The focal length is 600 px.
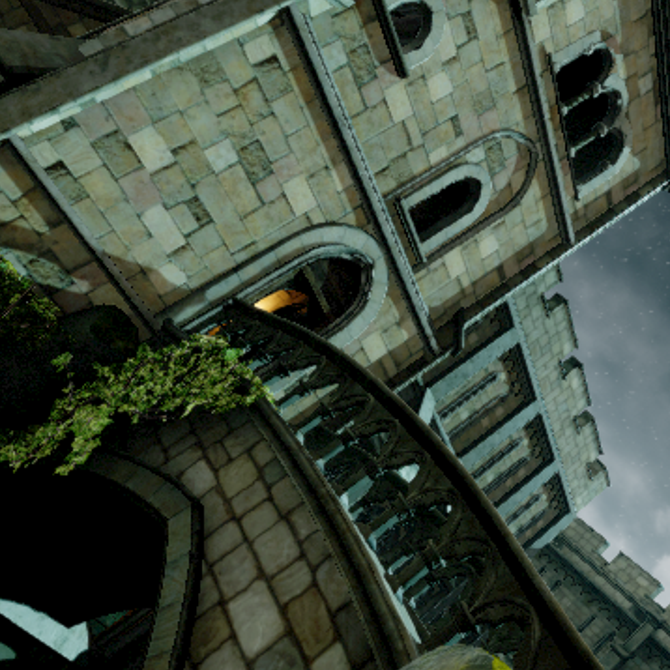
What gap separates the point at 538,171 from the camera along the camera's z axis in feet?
43.6

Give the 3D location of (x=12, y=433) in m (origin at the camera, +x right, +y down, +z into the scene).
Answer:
(-4.57, 1.44, 9.37)

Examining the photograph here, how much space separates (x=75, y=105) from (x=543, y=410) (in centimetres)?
1621

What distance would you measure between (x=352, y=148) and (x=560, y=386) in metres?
12.6

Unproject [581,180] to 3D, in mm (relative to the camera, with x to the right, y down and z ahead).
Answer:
(6032, -3765, 13997)

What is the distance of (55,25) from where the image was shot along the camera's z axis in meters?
17.6

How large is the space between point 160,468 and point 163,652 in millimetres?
2436

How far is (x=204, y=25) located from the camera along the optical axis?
31.1 feet

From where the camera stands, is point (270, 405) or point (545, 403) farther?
point (545, 403)

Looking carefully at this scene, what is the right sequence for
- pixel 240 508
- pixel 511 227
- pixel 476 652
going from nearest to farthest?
pixel 476 652, pixel 240 508, pixel 511 227

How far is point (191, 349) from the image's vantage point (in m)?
9.07

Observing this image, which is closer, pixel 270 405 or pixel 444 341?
pixel 270 405

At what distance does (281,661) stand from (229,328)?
6222mm

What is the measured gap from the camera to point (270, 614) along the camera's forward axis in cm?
522

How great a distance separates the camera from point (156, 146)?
9.85 m

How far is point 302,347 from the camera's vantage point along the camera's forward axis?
347 inches

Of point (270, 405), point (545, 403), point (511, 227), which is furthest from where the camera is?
point (545, 403)

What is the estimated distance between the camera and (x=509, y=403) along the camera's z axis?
19.3 m

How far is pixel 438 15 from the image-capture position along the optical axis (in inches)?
436

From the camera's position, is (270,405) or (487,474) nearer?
(270,405)

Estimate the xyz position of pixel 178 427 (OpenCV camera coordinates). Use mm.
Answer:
(-1983, 1224, 8186)

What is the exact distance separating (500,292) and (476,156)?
325 cm

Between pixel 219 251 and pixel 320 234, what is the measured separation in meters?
1.87
